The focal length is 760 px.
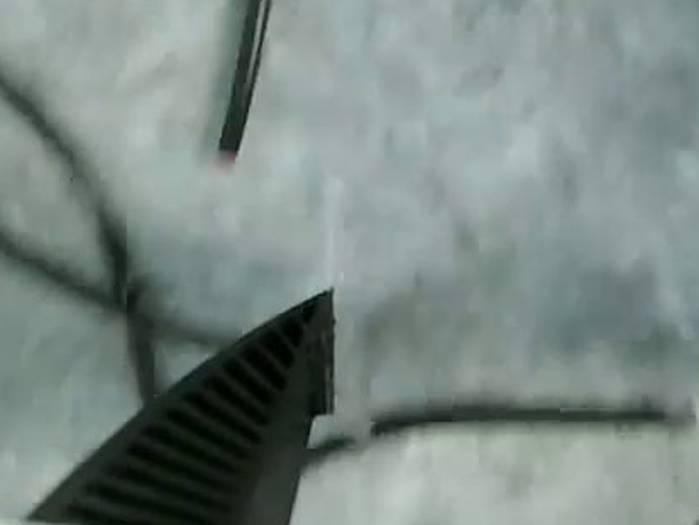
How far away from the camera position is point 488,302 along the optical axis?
0.434 feet

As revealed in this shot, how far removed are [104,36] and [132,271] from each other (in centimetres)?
4.0

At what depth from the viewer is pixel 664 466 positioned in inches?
5.78

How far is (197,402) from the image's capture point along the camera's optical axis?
0.103 meters

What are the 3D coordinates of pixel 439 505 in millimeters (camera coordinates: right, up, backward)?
(18, -47, -154)

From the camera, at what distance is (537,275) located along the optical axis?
129 mm

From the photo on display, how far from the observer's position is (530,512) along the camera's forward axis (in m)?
0.154

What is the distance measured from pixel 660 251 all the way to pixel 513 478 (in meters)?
0.053

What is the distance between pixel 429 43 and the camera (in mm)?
113

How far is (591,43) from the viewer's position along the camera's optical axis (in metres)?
0.111

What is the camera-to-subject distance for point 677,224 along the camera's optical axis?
0.123 m

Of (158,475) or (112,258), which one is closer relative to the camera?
(158,475)

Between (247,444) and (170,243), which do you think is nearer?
(247,444)

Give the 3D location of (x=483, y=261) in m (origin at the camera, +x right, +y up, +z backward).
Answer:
(0.023, 0.000, -0.129)

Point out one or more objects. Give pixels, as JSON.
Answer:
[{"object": "black cord", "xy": [508, 417]}]

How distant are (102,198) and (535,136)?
0.236 ft

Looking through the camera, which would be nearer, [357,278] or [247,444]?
[247,444]
